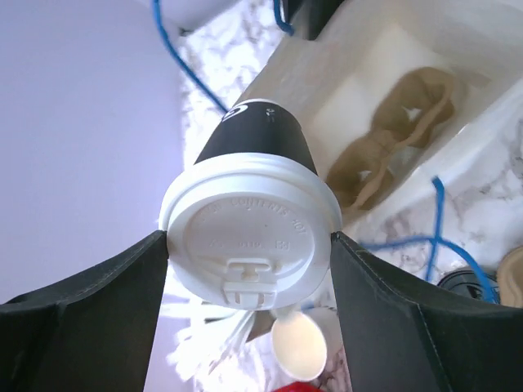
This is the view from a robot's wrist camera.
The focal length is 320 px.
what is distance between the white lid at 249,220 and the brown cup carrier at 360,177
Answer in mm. 376mm
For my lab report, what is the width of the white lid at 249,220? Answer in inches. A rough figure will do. 3in
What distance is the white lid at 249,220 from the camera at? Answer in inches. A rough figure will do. 5in
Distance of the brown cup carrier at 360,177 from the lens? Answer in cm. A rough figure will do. 48cm
